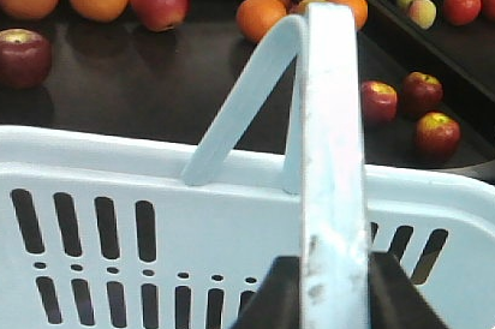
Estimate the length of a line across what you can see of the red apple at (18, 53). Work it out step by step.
Physical span ≈ 8.0 cm
Opposite edges: (18, 29), (18, 88)
Span in the image = 88 - 29 = 59 px
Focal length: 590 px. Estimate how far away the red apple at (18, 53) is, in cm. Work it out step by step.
Distance from the camera = focal length · physical span / span in the image = 590 · 8.0 / 59 = 80.0 cm
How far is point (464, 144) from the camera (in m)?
1.029
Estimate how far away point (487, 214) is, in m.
0.262
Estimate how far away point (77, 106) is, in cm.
83.4
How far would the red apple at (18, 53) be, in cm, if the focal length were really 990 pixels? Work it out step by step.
Distance from the camera = focal length · physical span / span in the image = 990 · 8.0 / 59 = 134.2 cm
